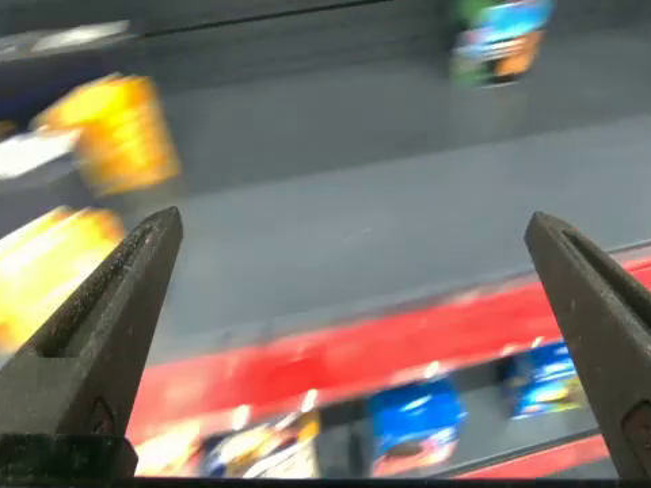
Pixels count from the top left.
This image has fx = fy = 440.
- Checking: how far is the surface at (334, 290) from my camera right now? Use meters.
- about 0.235 meters
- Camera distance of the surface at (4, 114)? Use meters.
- about 0.242 meters
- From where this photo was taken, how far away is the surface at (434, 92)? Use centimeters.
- about 36.1 centimeters
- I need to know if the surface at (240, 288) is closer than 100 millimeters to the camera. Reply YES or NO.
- NO
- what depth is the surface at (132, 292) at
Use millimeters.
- about 89 millimeters
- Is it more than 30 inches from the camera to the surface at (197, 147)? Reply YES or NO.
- NO
